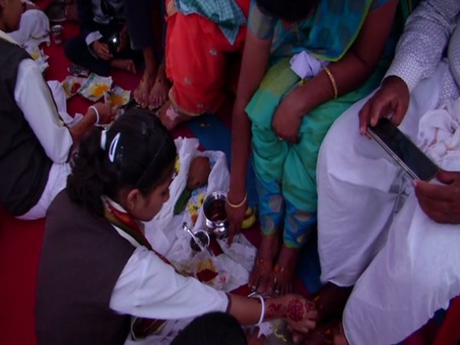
<question>Compare the smartphone at pixel [403, 150] with the gold bangle at pixel [332, 81] and say which is bigger.
A. the smartphone B. the gold bangle</question>
<answer>A. the smartphone</answer>
